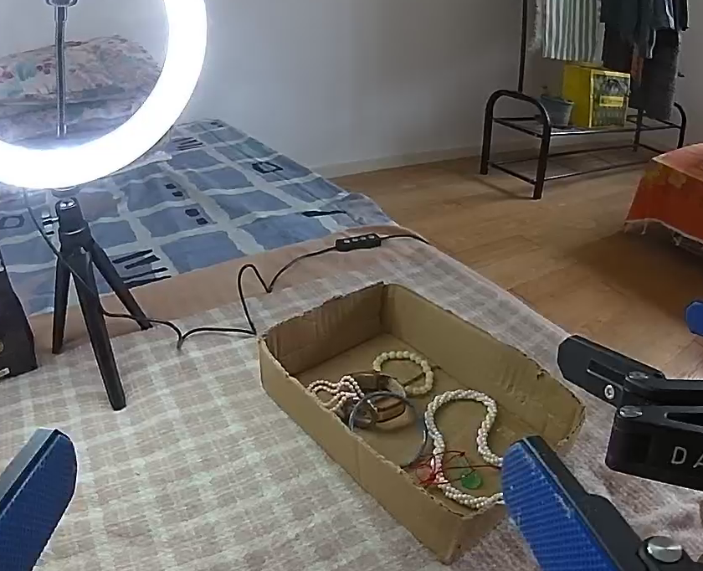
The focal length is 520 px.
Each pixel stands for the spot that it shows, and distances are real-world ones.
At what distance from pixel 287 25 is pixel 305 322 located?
150.8 centimetres

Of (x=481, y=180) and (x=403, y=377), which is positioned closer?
(x=403, y=377)

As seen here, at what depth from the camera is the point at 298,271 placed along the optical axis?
690 millimetres

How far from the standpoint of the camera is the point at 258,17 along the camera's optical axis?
5.199 feet

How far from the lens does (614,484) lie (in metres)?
0.391

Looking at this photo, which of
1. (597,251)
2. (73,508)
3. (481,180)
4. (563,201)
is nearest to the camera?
(73,508)

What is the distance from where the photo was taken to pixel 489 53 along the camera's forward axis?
2.170m

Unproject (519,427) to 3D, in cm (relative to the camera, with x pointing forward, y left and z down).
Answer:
(44.0, -15.4, 12.6)

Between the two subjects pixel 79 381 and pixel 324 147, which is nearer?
pixel 79 381

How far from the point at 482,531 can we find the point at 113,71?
1097 millimetres

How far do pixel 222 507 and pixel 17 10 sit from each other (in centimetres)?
153.3

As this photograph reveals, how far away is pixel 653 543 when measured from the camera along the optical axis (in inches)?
2.84

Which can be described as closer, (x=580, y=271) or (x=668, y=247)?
(x=580, y=271)

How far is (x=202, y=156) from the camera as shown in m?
1.245

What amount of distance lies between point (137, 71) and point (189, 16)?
29.51 inches

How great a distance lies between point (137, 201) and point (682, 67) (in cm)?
304.6

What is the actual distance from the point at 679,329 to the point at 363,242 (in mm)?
990

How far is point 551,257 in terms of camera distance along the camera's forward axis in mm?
1506

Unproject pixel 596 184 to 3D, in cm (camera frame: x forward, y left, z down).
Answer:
(214.3, -112.7, -45.3)

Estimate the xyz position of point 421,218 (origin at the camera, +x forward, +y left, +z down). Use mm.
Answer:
(1721, -237, -225)

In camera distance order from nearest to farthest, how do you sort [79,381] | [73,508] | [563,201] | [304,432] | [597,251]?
[73,508]
[304,432]
[79,381]
[597,251]
[563,201]

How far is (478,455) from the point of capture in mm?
411

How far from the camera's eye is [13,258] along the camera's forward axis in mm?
738
